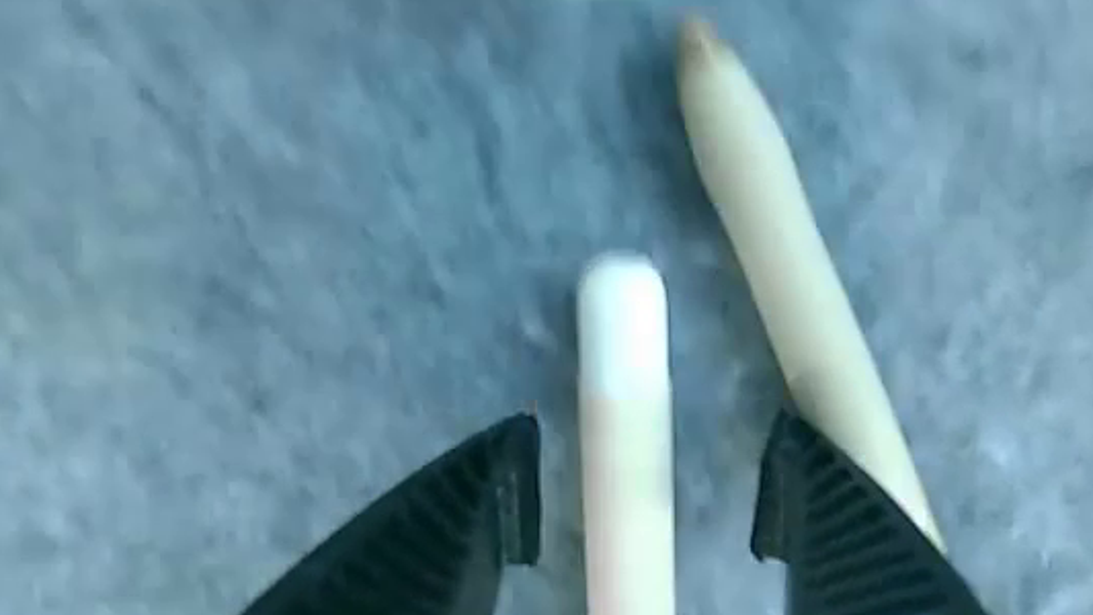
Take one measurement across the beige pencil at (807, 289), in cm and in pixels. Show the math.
Physical size ≈ 1.1 cm
Edges: (759, 309), (839, 277)
Apparent size = √((839 - 759)² + (309 - 277)²) = 86 px
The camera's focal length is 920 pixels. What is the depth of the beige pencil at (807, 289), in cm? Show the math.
Distance from the camera = focal length × physical size / apparent size = 920 × 1.1 / 86 = 11.8 cm
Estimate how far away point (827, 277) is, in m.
0.116
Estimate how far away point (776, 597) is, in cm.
13.1
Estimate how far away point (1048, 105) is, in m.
0.114
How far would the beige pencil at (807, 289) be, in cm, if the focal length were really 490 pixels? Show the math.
Distance from the camera = focal length × physical size / apparent size = 490 × 1.1 / 86 = 6.3 cm
